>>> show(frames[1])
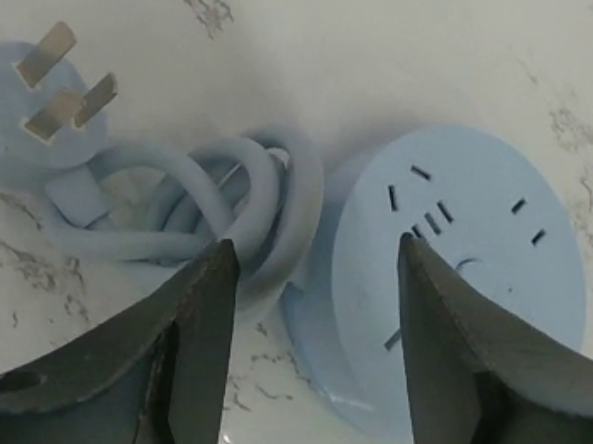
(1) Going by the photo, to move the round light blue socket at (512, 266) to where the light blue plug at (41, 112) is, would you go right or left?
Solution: Left.
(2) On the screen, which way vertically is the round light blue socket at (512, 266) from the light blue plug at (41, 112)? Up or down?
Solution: Down.
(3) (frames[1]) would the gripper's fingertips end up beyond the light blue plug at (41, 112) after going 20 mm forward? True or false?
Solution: False.
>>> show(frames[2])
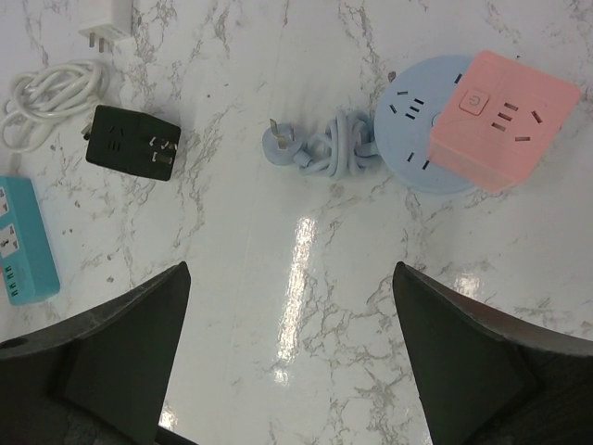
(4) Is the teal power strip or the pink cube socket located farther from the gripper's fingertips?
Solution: The teal power strip.
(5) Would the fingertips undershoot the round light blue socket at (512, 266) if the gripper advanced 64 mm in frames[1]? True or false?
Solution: False.
